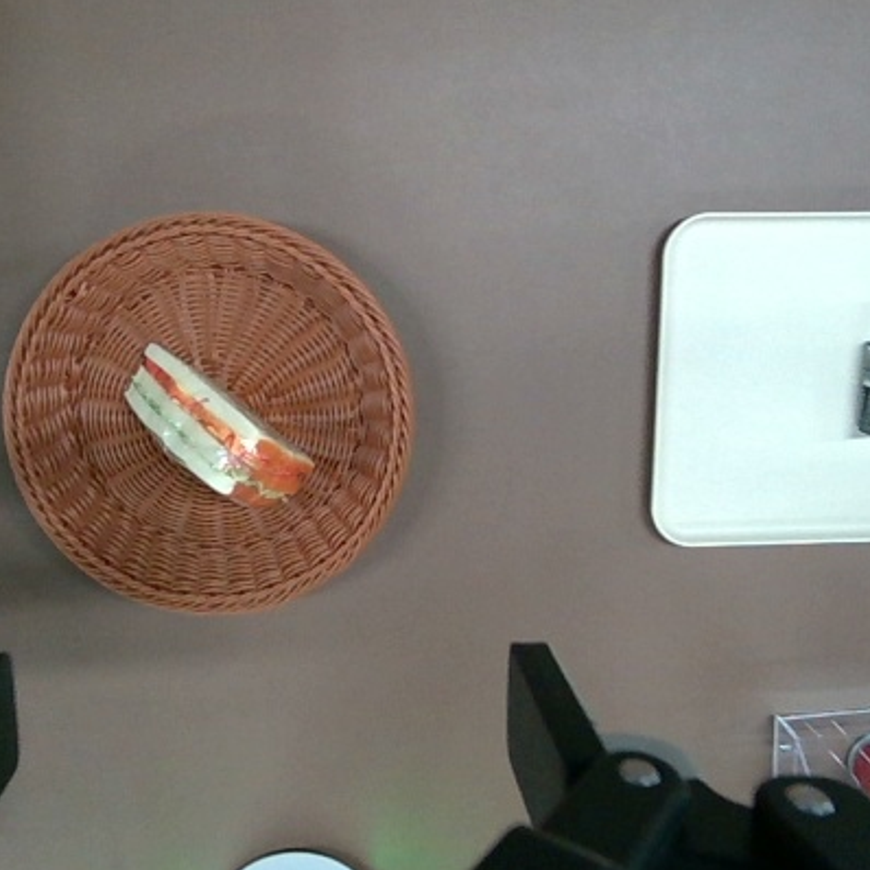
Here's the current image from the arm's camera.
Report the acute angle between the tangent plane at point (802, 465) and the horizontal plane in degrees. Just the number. 0
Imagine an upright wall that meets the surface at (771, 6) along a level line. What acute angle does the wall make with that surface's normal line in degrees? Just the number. 0
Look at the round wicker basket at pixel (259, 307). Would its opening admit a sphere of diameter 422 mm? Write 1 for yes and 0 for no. 0
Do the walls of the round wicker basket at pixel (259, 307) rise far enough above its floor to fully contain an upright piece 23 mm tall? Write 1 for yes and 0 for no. 1
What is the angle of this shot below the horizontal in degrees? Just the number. 75
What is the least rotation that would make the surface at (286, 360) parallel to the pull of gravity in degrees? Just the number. 89
